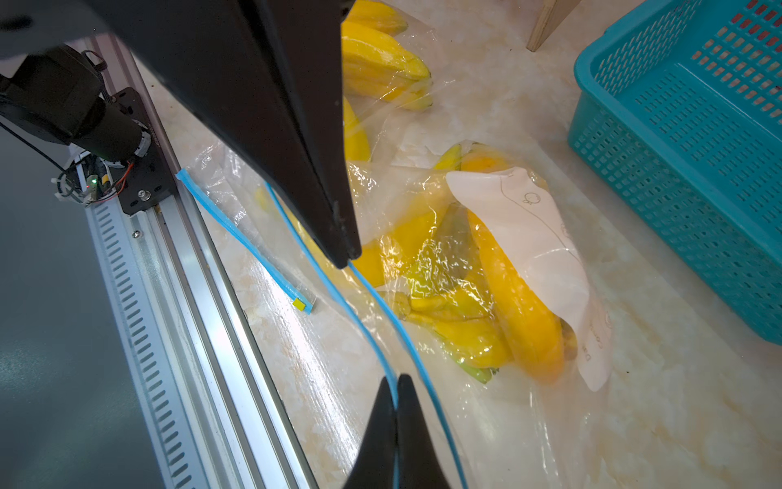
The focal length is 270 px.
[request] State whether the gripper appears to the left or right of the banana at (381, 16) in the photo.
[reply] Right.
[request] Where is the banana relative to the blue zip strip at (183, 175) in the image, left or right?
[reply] Right.
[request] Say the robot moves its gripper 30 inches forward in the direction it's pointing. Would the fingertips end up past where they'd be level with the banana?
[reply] Yes.
